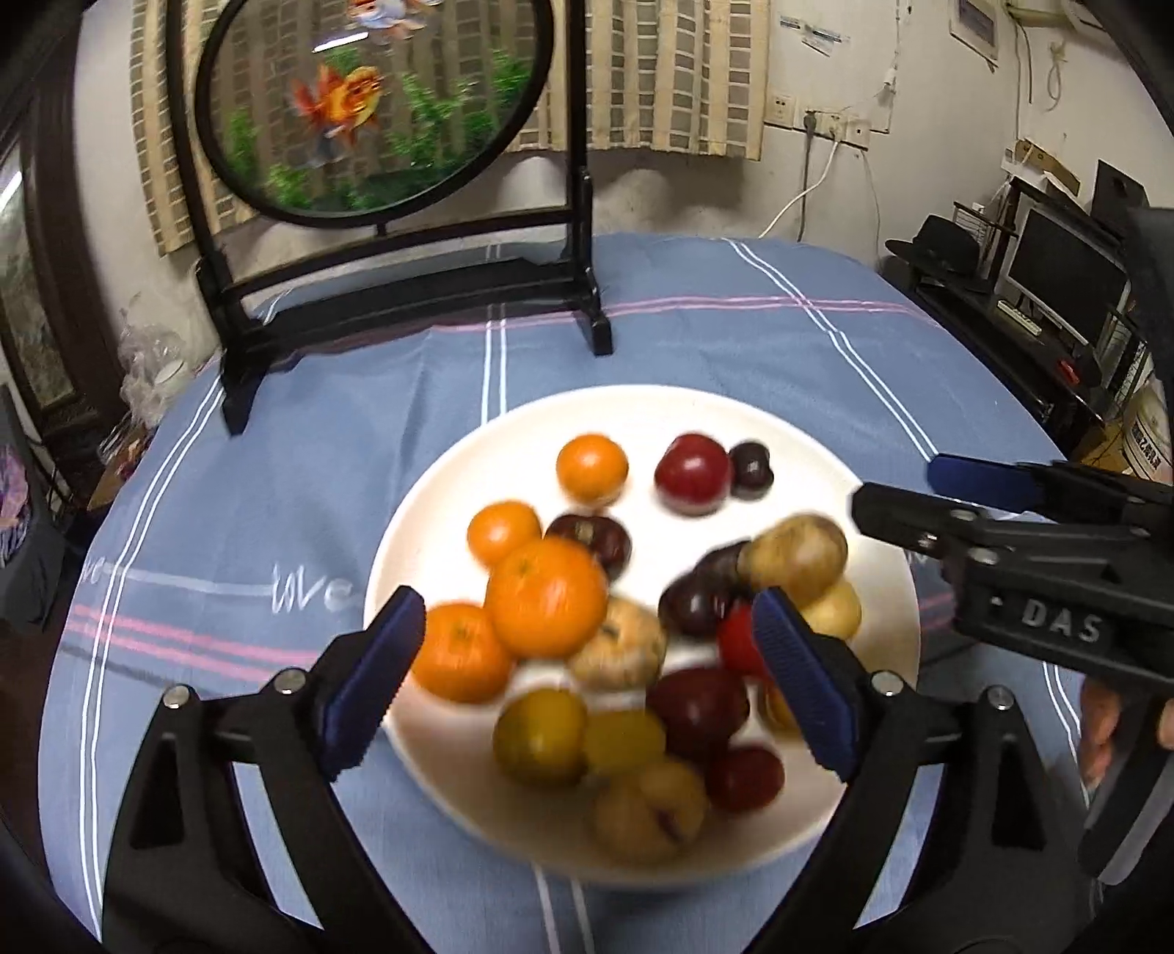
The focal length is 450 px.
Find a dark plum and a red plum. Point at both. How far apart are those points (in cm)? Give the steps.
Dark plum: pixel (750, 469), depth ≈ 23.3 cm
Red plum: pixel (693, 472), depth ≈ 21.7 cm
Offset across the image ≈ 3.7 cm
Depth offset = 23.3 − 21.7 = 1.6 cm
Total distance = √(offset across the image² + depth offset²) = √(3.7² + 1.6²) = 4.0 cm
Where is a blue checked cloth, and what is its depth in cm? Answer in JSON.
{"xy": [734, 346], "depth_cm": 35.7}
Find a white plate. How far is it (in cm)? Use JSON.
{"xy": [801, 481], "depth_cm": 23.5}
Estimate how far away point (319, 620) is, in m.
0.19
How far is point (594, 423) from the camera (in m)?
0.27
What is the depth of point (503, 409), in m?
0.31
